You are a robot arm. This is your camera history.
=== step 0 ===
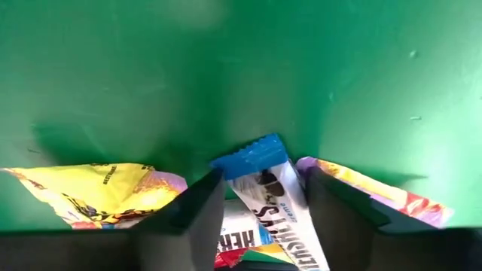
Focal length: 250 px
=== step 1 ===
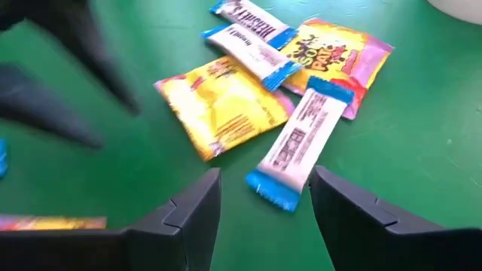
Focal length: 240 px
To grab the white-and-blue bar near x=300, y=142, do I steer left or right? In this image, the white-and-blue bar near x=300, y=142 sits on the gripper's right.
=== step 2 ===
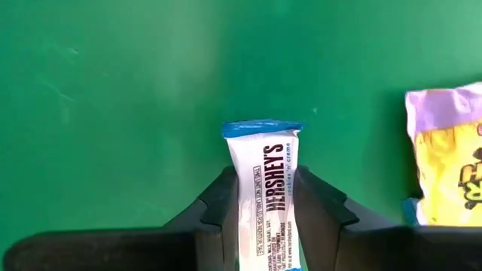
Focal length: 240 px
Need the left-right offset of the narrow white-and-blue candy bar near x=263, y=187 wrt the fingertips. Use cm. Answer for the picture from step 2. Laterally, the narrow white-and-blue candy bar near x=263, y=187 lies away from the gripper tips by 0.3 cm to the left.
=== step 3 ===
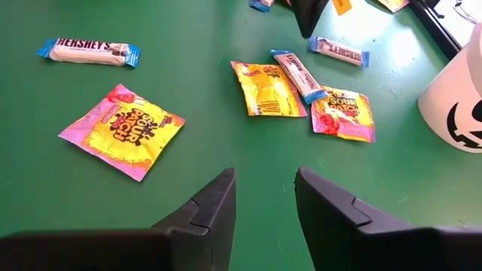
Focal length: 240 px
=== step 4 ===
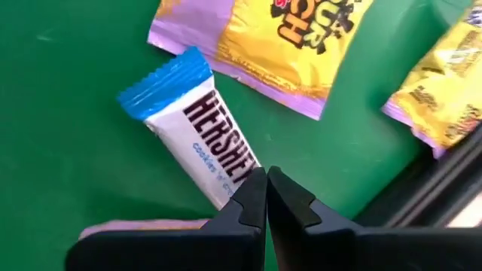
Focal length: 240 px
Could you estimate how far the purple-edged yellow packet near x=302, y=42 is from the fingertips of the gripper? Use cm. Distance from the fingertips to the purple-edged yellow packet near x=302, y=42: 5.9 cm.
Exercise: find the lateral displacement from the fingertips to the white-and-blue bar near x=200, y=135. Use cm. The side offset from the fingertips to the white-and-blue bar near x=200, y=135 works out to 2.8 cm to the left.
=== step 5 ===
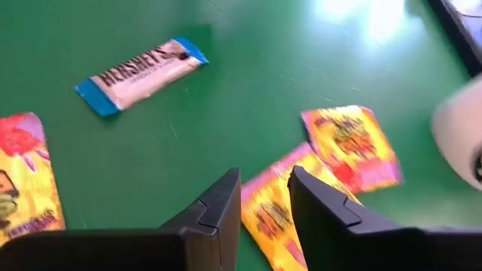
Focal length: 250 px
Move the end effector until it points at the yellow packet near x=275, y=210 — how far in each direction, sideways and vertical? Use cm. The lateral and vertical move bringing the gripper in line with the yellow packet near x=275, y=210 is 0.9 cm to the right and 5.0 cm down.
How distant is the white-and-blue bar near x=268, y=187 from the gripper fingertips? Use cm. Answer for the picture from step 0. Straight-line range from the fingertips to the white-and-blue bar near x=268, y=187: 1.4 cm.
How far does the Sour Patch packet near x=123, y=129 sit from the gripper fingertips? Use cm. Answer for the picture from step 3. Measured from the fingertips, the Sour Patch packet near x=123, y=129 is 16.8 cm away.
